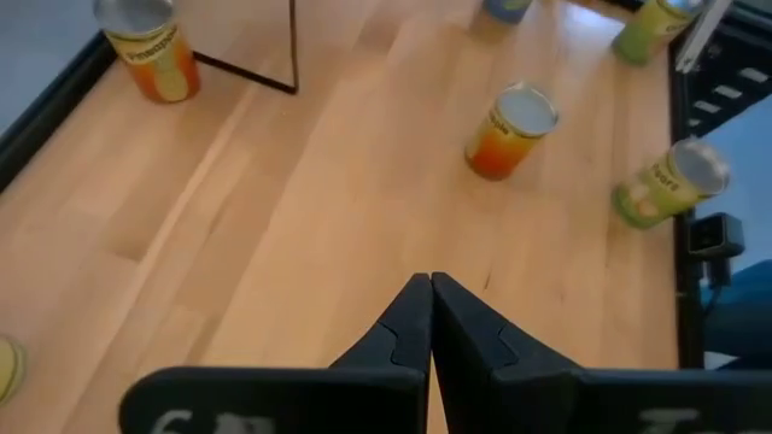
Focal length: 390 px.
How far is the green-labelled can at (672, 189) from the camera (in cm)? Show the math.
True span ≈ 6.1 cm
Edge pixels: (658, 161), (683, 210)
Span in the image = sqrt((683 - 658)^2 + (210 - 161)^2) = 55 px
Distance = focal length * true span / span in the image = 390 * 6.1 / 55 = 43.3 cm
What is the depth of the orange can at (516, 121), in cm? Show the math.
True span ≈ 11.0 cm
Edge pixels: (472, 168), (542, 94)
Span in the image = sqrt((542 - 472)^2 + (168 - 94)^2) = 102 px
Distance = focal length * true span / span in the image = 390 * 11.0 / 102 = 42.1 cm
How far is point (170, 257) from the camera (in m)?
0.37
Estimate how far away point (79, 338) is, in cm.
33.4
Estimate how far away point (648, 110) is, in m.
0.58
